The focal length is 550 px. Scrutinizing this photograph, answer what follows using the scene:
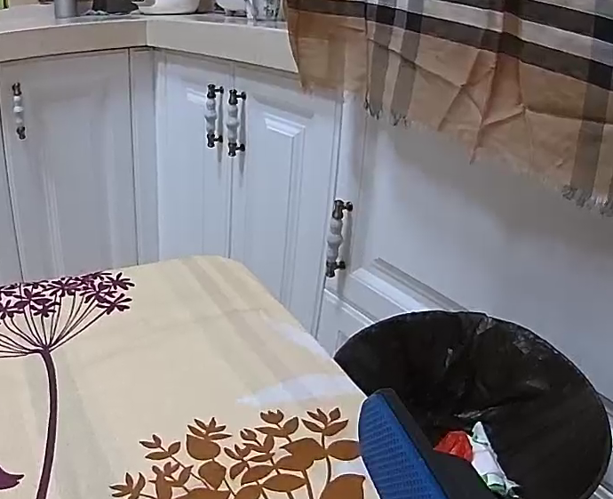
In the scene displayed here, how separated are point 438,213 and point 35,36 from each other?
82.3 cm

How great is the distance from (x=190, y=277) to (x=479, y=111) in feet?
1.048

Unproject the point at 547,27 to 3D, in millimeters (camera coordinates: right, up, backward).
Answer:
(232, 197, -437)

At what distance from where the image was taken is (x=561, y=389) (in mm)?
499

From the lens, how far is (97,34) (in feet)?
3.307

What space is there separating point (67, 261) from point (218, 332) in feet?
3.134

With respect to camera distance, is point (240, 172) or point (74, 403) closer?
point (74, 403)

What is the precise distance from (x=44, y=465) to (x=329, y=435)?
158 mm

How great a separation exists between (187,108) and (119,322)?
2.553 ft

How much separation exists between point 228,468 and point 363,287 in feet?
1.795

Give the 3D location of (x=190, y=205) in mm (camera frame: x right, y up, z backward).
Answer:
(-248, 96, -1152)

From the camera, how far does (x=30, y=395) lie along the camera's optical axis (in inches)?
11.52

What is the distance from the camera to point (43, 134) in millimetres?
1030

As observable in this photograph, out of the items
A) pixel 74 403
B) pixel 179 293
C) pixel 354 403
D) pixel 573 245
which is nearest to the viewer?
pixel 74 403

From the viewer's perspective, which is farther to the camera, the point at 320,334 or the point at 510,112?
the point at 320,334

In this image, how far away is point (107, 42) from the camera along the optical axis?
3.373ft

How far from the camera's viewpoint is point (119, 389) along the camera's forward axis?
311 mm

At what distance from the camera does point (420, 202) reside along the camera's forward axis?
0.682 metres

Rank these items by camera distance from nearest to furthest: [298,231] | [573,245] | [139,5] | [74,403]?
1. [74,403]
2. [573,245]
3. [298,231]
4. [139,5]

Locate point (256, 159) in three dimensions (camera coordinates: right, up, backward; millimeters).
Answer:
(-84, 154, -930)

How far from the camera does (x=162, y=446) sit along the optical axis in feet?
0.902

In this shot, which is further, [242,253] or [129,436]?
[242,253]

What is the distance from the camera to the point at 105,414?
0.290m
